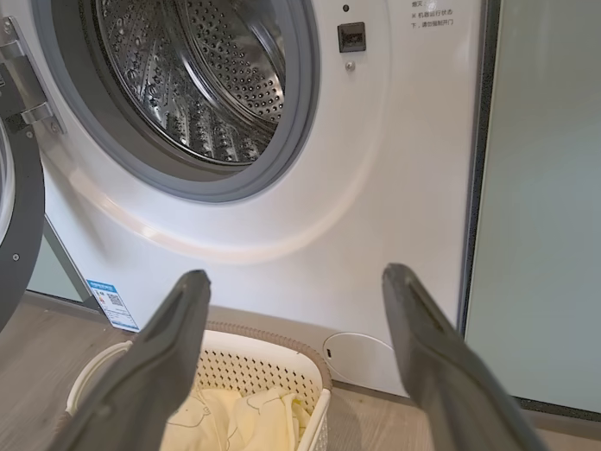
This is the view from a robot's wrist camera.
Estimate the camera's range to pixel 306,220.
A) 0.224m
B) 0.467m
B) 0.467m
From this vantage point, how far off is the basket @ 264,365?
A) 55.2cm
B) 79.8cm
A) 55.2cm
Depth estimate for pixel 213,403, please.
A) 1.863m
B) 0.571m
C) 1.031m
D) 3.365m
B) 0.571m
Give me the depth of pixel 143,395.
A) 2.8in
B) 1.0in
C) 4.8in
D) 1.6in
A) 2.8in
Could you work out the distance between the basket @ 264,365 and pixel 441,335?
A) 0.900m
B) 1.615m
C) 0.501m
C) 0.501m
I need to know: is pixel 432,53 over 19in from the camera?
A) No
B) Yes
A) No
